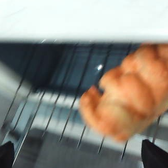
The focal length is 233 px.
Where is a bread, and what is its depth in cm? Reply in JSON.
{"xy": [140, 90], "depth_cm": 18.0}
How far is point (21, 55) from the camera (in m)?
0.30
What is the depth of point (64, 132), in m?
0.34
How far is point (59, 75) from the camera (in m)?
0.34
